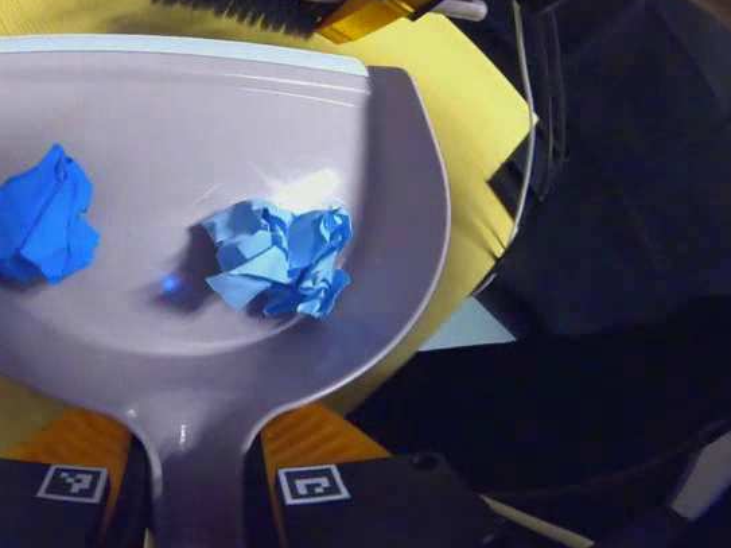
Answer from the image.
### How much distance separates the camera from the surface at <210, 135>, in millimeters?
Roughly 141 millimeters from the viewpoint.

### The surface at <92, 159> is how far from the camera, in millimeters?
The depth is 120 millimeters.

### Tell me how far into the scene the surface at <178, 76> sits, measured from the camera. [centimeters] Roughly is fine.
The camera is 13 centimeters from the surface at <178, 76>.

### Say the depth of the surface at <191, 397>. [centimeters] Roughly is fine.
The surface at <191, 397> sits about 12 centimeters away.

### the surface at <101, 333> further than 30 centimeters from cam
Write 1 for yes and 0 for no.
0

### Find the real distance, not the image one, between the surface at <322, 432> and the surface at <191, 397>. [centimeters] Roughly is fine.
Approximately 4 centimeters.

